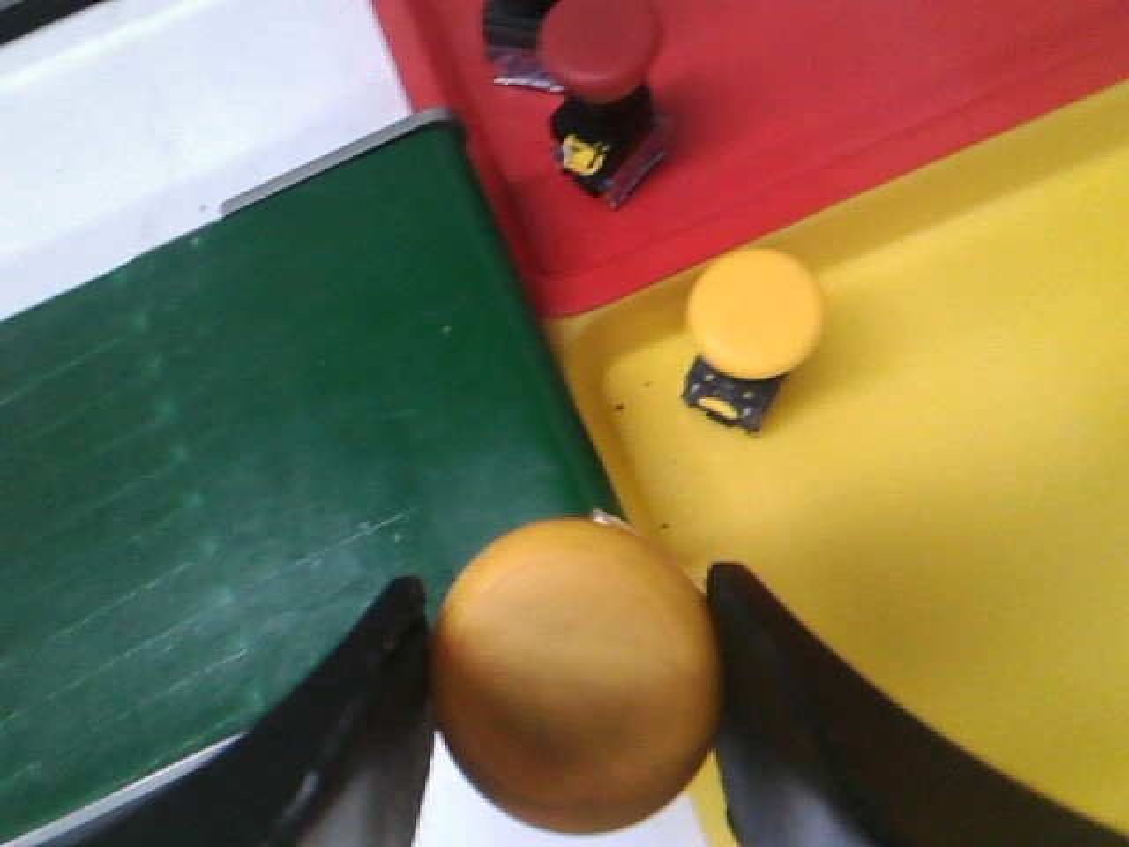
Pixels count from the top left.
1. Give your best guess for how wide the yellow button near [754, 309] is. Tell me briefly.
Something like 3.8 cm.
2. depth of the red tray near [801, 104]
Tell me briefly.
About 34.3 cm.
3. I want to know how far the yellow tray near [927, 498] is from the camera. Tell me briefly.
Roughly 30.0 cm from the viewpoint.
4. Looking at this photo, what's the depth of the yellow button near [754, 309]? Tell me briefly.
Roughly 24.6 cm from the viewpoint.
